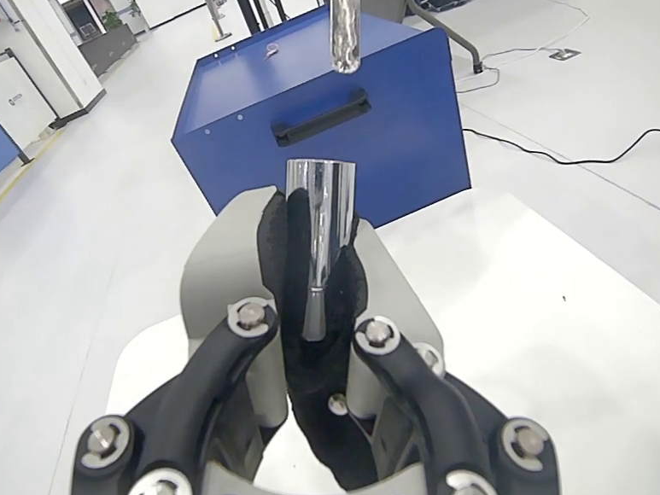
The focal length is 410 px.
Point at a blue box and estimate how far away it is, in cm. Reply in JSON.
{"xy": [269, 100], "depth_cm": 55.9}
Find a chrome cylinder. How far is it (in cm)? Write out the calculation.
Location: (326, 184)
Edge pixels: (315, 341), (321, 160)
Span in the image = sqrt((321 - 315)**2 + (341 - 160)**2) = 181 px
Real span ~ 4.8 cm
Distance from the camera = focal length * real span / span in the image = 410 * 4.8 / 181 = 10.9 cm
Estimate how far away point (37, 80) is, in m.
5.204
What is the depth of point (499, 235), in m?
0.510
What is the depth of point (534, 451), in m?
0.068
